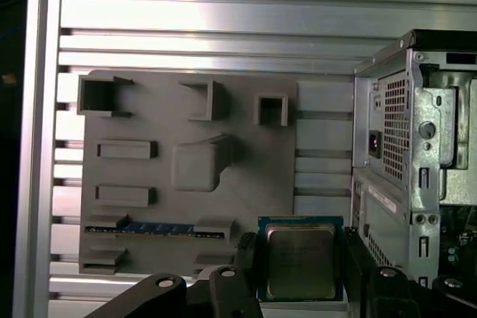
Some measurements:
width of the small square silver-topped cpu at (301, 248) in scene: 3 centimeters
distance camera to the small square silver-topped cpu at (301, 248): 15 centimeters
